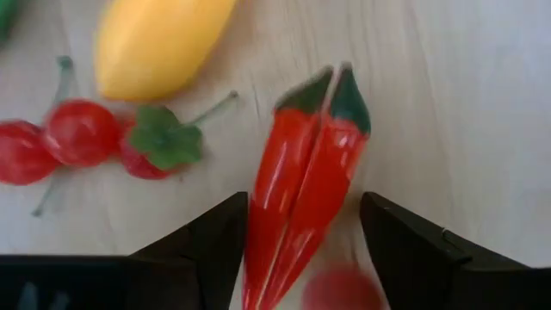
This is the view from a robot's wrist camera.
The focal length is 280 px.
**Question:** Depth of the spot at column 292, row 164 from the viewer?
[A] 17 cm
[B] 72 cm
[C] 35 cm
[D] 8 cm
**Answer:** [D] 8 cm

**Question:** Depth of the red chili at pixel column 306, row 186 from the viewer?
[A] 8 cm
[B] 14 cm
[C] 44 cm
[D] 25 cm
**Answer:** [A] 8 cm

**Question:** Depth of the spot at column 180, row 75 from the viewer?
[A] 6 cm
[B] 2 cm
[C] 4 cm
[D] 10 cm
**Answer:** [D] 10 cm

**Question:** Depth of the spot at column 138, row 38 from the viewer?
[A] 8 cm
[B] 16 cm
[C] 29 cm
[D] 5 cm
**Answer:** [A] 8 cm

